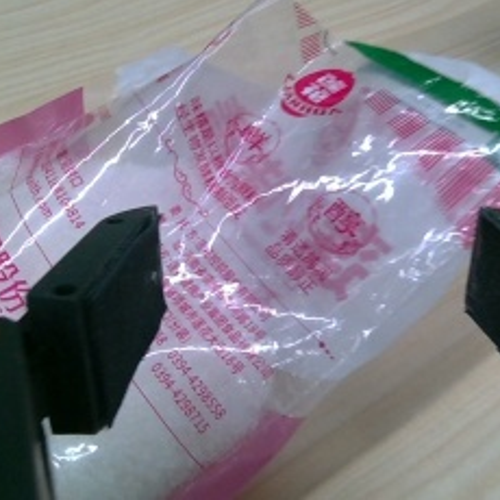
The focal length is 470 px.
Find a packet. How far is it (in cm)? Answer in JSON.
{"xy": [316, 151], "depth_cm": 14.9}
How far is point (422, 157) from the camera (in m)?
0.144
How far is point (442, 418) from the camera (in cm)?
14.9
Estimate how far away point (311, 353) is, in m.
0.126
